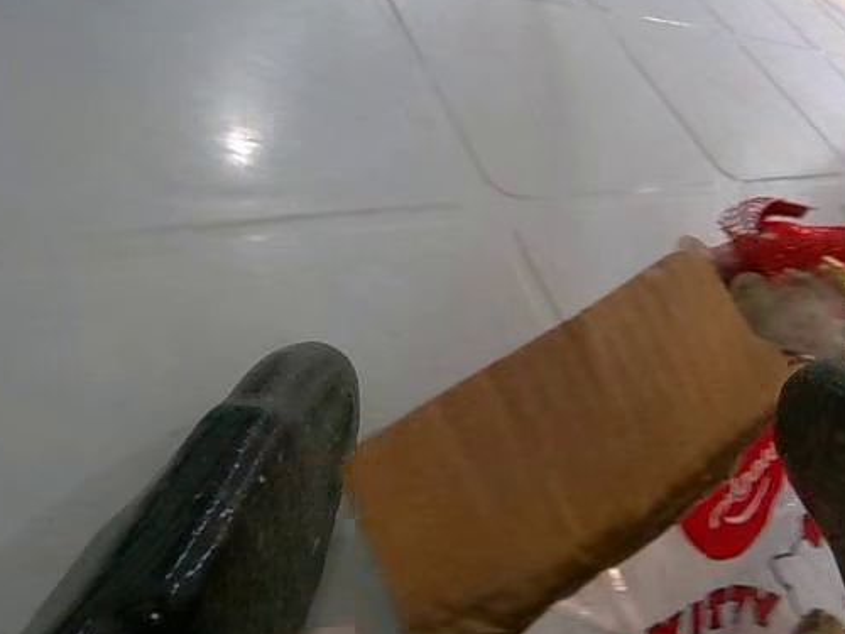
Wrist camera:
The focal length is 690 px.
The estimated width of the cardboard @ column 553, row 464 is 4 centimetres.
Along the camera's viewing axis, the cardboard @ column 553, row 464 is 11 centimetres out.
